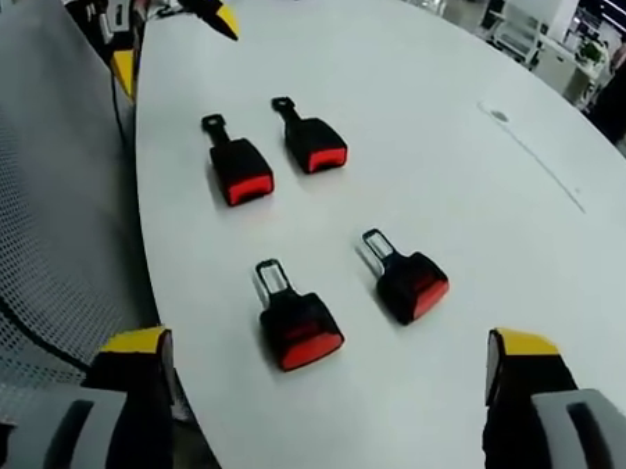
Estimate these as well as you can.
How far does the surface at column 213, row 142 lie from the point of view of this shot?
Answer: Roughly 0.33 m.
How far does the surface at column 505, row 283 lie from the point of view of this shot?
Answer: Roughly 0.27 m.
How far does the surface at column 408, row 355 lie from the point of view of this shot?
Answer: Roughly 0.22 m.
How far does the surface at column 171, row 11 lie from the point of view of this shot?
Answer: Roughly 0.66 m.
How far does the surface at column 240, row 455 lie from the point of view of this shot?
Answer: Roughly 0.16 m.
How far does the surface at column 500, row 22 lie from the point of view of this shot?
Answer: Roughly 2.04 m.
